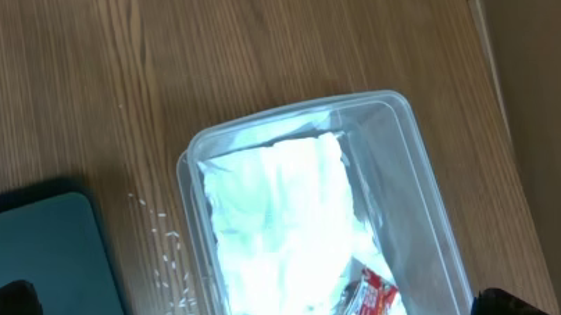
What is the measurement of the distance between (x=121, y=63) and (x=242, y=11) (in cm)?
13.2

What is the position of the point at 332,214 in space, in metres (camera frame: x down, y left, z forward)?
(0.053, -0.048, 0.427)

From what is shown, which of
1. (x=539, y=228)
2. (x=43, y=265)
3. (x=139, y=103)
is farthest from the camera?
(x=539, y=228)

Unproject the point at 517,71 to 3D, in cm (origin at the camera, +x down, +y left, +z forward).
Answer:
(-10.0, -27.4, 53.2)

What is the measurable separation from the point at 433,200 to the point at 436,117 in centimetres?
15.9

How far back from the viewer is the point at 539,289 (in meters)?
0.499

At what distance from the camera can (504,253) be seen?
495 mm

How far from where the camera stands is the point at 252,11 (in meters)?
0.459

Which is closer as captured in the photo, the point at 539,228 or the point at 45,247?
the point at 45,247

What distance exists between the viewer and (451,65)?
51.7 cm

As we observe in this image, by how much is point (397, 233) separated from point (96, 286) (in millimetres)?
270

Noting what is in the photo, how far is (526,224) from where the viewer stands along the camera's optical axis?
1.671 ft

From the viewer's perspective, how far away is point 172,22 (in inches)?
17.09

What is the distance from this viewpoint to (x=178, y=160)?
413 millimetres

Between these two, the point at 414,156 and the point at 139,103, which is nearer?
the point at 414,156

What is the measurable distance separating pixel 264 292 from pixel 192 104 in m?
0.184

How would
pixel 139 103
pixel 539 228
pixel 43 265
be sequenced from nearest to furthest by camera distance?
pixel 43 265, pixel 139 103, pixel 539 228

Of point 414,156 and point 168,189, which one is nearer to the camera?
point 414,156

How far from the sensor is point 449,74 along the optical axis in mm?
514

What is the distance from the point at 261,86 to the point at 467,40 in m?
0.257

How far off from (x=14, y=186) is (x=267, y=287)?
0.234m

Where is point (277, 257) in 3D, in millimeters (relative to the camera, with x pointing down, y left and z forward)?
(89, 4, 405)

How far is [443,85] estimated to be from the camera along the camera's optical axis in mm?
509
